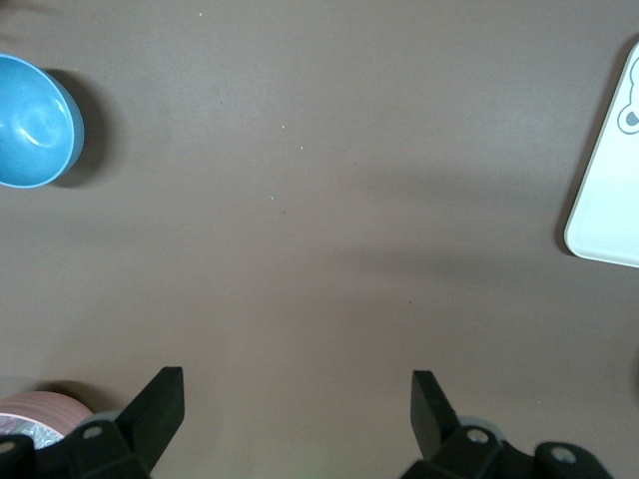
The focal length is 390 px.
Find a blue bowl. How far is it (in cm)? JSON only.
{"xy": [41, 119], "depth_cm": 44.3}
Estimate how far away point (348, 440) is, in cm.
58.2
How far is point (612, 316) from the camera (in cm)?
52.5
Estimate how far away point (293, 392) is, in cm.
55.9
